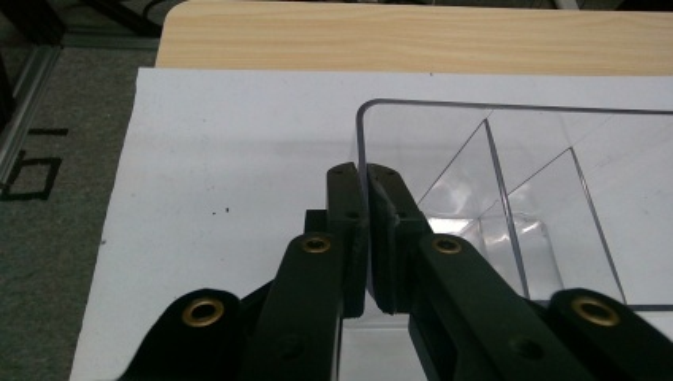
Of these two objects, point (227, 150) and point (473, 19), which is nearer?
point (227, 150)

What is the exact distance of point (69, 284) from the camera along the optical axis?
733mm

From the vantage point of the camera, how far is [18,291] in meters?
0.72

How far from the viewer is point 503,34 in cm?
29.5

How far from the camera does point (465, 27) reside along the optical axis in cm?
29.4

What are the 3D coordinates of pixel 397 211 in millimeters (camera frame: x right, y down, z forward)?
(15, 5, 86)

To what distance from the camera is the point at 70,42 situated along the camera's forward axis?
1002 millimetres

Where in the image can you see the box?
[508, 159]

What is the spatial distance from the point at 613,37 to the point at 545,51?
0.239 ft

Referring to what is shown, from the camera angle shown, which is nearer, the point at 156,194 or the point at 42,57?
the point at 156,194

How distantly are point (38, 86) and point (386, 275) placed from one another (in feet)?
4.00

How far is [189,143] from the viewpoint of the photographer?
0.680 feet

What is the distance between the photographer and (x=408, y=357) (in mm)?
169

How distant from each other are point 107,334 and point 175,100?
138mm

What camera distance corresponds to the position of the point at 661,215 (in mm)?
213

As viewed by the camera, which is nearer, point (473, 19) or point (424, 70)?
point (424, 70)

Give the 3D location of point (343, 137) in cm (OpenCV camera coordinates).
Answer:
(0.4, -3.4, 21.9)

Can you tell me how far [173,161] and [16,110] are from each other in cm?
102.2
